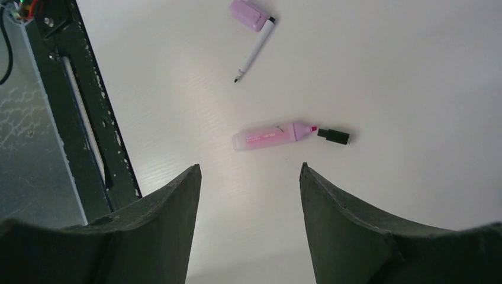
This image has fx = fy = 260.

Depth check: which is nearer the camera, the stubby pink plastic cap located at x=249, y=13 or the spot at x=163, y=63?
stubby pink plastic cap located at x=249, y=13

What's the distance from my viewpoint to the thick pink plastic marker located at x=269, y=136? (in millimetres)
304

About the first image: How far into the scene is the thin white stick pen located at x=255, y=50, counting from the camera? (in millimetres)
310

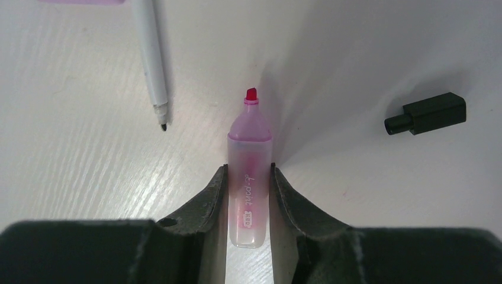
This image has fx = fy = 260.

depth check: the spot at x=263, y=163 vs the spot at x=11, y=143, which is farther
spot at x=11, y=143

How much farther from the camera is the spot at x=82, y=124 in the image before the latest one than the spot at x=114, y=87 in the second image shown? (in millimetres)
275

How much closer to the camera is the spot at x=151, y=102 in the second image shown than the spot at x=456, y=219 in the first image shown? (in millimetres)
121

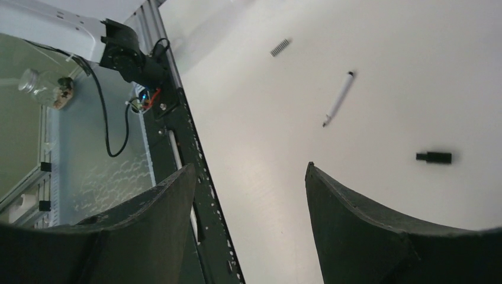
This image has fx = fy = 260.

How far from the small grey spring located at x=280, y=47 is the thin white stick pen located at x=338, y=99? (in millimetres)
150

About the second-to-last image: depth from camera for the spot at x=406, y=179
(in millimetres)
151

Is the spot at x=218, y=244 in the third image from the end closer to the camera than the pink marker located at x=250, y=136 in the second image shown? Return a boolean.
False

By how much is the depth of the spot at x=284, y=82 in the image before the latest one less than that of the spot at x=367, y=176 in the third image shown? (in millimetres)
193

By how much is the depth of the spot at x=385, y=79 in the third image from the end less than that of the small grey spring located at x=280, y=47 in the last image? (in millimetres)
174

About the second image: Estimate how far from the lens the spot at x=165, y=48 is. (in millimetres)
128

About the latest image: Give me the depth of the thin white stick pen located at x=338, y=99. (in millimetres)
366

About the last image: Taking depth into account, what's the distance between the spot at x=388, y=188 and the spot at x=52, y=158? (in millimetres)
876

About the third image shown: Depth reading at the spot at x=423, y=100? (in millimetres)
316

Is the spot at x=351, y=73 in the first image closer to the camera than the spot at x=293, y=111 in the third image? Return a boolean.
True

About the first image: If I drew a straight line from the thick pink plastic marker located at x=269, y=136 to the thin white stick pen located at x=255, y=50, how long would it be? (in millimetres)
106

